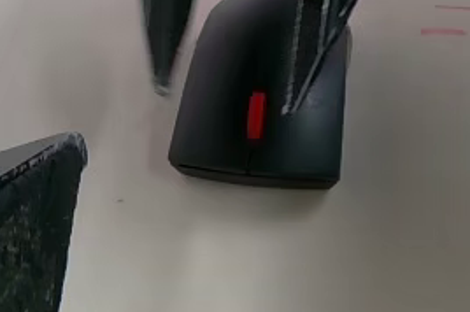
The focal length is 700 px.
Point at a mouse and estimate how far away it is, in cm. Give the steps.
Position in the image: (235, 135)
Opposite edges: (186, 77), (344, 95)
Span in the image = √((344 - 186)² + (95 - 77)²) = 159 px
Real span ≈ 6.0 cm
Depth = focal length × real span / span in the image = 700 × 6.0 / 159 = 26.4 cm
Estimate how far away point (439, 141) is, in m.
0.250
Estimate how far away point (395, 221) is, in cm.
22.2
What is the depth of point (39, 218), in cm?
8.5
